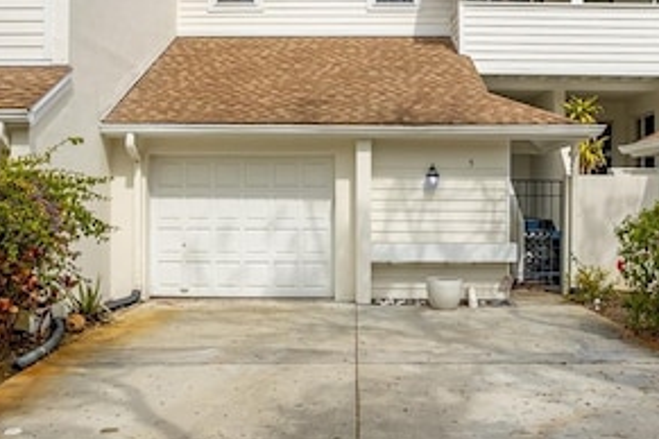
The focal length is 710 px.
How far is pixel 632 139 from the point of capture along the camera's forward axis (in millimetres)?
15009

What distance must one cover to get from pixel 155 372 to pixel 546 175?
893cm

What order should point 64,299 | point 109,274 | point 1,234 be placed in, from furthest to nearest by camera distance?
point 109,274, point 64,299, point 1,234

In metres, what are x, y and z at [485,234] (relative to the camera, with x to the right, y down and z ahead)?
(2.24, 0.21, 10.16)

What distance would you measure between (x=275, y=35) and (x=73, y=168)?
19.3 feet

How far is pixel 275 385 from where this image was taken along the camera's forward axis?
591 centimetres

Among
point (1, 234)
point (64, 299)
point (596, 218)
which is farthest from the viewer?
point (596, 218)

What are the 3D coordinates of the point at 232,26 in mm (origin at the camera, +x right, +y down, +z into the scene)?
(-1830, -3660, 13461)

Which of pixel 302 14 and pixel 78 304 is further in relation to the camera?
pixel 302 14

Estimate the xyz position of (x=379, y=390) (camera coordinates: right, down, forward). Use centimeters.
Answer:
(41, 138, 578)

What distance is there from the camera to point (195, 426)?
495cm

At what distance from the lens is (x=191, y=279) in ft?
34.1

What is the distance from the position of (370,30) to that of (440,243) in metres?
5.14

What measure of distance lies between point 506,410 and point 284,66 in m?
8.04

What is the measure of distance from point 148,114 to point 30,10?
2.02 m

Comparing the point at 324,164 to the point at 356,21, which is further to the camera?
the point at 356,21

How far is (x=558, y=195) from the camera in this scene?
12041mm

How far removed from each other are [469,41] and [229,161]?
5.05 meters

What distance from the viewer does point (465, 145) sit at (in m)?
10.1

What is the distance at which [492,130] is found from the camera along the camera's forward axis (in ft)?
31.6

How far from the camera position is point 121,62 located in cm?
1046

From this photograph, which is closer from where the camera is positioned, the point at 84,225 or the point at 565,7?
the point at 84,225

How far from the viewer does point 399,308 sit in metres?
9.63
